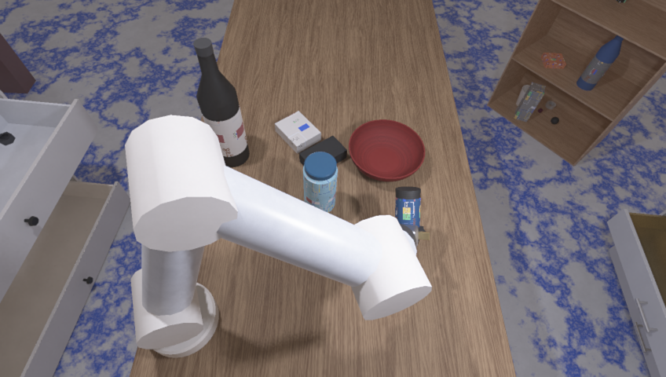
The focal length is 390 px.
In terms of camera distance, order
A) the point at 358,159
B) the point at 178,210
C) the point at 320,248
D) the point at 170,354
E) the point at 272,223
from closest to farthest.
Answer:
1. the point at 178,210
2. the point at 272,223
3. the point at 320,248
4. the point at 170,354
5. the point at 358,159

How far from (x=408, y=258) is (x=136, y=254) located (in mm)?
1436

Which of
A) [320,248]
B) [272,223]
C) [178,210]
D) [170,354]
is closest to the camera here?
[178,210]

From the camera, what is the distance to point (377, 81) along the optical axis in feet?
3.528

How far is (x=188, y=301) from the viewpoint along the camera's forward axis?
1.888 ft

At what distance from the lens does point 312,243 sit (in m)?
0.435

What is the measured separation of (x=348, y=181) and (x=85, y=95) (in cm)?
186.9

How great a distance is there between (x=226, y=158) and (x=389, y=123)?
386 millimetres

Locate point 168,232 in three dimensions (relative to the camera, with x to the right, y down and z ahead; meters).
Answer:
(-0.158, 0.043, 0.376)

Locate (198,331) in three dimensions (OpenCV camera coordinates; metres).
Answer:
(-0.213, 0.225, 0.619)

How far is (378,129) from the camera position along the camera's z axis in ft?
3.078

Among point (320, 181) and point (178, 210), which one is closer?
point (178, 210)

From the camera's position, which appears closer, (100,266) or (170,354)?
(170,354)

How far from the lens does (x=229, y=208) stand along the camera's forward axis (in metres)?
0.379

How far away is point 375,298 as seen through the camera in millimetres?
464

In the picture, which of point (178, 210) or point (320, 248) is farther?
point (320, 248)

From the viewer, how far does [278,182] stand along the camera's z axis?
87.5 centimetres

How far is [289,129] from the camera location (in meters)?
0.927

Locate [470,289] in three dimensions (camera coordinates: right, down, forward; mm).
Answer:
(264, 194, 754)

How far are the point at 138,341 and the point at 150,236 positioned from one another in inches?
11.26

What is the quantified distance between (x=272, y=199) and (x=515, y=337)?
1.400 m

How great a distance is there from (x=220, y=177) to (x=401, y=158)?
60.7 centimetres

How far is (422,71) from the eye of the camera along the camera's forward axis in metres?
1.104
